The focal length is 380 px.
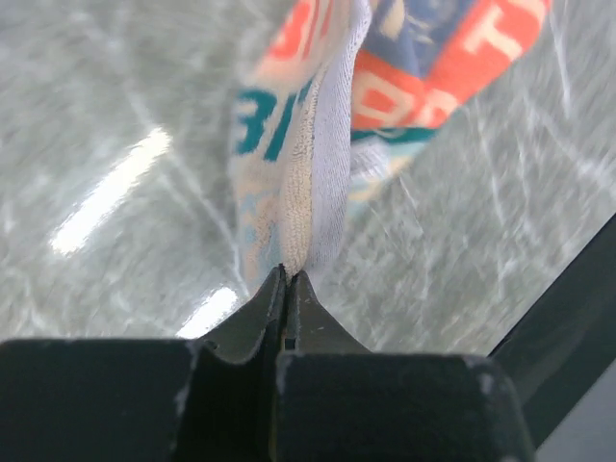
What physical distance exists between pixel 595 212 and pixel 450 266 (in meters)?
0.146

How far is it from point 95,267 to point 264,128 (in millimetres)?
133

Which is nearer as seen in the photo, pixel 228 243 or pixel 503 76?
pixel 228 243

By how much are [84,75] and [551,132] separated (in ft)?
1.078

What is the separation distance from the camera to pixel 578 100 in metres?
0.294

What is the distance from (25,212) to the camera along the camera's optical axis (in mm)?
213

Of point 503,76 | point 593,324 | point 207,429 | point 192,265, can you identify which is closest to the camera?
point 207,429

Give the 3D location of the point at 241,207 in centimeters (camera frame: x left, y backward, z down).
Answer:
(4.2, -24.3, -1.7)

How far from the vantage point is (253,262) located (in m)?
0.248

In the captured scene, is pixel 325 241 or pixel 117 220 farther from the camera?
pixel 117 220

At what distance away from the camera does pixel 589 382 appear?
359 mm

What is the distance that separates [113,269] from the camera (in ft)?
0.761

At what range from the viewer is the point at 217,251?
9.69 inches

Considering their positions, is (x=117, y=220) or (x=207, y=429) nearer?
(x=207, y=429)

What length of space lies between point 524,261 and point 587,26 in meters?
0.185

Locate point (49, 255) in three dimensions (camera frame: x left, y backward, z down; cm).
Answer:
(15.2, -22.1, 1.3)

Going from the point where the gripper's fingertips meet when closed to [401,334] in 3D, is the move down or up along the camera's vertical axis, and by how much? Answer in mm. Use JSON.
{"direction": "down", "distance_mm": 62}

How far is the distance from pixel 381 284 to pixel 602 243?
0.698 feet

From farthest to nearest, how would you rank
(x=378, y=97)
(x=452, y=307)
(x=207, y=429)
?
(x=452, y=307) > (x=378, y=97) > (x=207, y=429)

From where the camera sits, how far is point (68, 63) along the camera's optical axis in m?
0.204

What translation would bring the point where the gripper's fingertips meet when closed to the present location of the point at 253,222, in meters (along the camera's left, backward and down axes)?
(0.028, -0.092, -0.024)

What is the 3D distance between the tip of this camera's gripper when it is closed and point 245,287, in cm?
11.4

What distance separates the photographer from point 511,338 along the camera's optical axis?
0.327 m

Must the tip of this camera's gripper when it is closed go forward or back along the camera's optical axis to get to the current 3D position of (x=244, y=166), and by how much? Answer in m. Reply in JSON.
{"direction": "forward", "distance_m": 0.087}

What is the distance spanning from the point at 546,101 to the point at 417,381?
329mm

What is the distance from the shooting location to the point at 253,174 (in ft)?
0.770

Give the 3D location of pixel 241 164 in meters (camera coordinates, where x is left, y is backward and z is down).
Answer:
(0.041, -0.237, -0.044)
